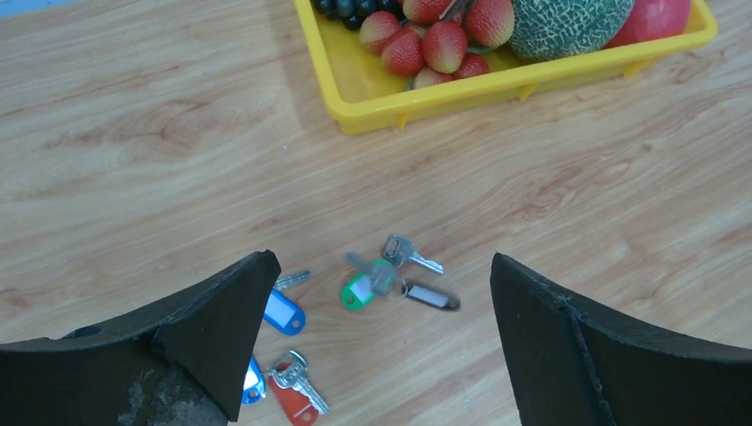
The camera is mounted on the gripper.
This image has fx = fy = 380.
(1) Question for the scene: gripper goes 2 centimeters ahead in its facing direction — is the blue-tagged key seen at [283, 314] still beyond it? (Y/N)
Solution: Y
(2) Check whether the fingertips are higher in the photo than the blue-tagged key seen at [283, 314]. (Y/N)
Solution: Y
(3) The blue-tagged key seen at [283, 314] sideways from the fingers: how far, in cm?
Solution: 7.4 to the left
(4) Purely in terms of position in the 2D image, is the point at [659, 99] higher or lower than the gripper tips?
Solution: higher
